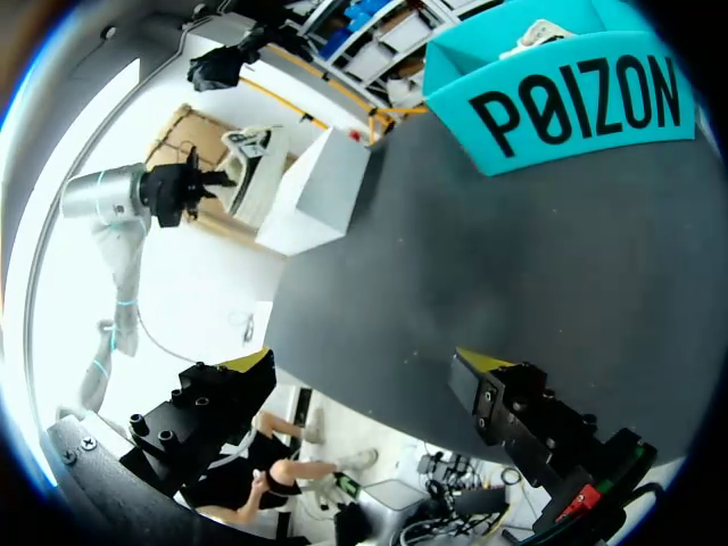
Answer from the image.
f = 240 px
Estimate the distance from the camera to the surface at <474, 274>. Answer in mm. Tell me briefly.
Maybe 276 mm.

Does the surface at <329, 143> lie farther from the camera than the surface at <320, 130>?
no

Quick sanity check: the surface at <413, 361> more than 600 mm out from the camera?
no

Which is the closer of the two, the surface at <325, 206> or the surface at <524, 271>? Answer in a sentence.
The surface at <524, 271> is closer to the camera.

